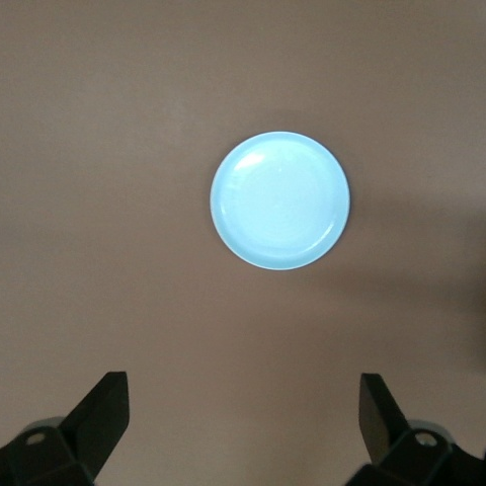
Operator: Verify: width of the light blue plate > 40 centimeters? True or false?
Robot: False.
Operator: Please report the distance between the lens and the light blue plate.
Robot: 53.6 centimeters.
